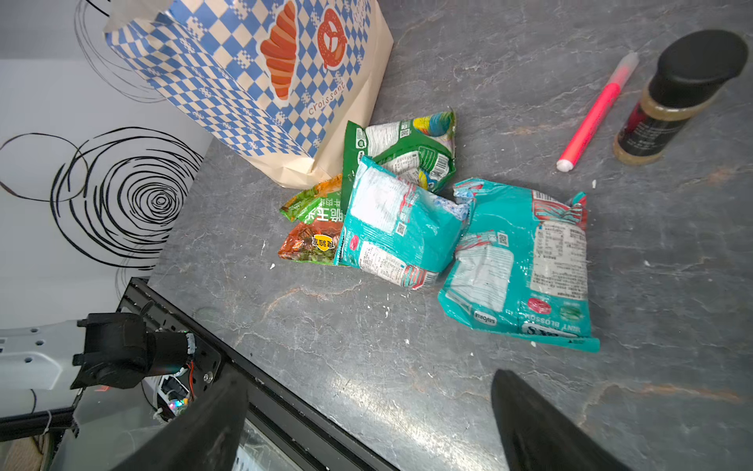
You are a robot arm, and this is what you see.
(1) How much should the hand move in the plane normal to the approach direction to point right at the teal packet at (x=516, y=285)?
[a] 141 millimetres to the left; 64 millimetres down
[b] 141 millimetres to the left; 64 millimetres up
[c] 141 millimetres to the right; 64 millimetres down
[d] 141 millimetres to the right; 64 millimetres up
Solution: c
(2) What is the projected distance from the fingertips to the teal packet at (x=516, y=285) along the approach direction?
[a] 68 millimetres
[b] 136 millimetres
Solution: b
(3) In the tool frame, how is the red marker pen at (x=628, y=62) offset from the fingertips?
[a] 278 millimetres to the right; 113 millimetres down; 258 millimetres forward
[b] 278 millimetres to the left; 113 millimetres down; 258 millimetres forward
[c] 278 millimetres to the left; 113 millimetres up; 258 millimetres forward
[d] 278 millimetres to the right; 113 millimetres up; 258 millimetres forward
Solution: d
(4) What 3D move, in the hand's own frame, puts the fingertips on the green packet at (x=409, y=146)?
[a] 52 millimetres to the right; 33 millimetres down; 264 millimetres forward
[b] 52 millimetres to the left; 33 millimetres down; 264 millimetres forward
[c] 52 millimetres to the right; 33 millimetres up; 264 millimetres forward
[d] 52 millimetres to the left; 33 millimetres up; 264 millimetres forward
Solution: c
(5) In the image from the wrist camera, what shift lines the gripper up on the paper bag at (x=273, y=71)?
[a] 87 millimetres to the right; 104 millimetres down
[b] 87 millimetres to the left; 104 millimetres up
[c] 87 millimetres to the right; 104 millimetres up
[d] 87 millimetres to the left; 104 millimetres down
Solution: b
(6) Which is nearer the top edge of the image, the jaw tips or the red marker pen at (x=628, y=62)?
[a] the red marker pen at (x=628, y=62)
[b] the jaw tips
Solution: a
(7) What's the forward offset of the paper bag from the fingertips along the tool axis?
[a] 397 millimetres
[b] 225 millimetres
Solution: b
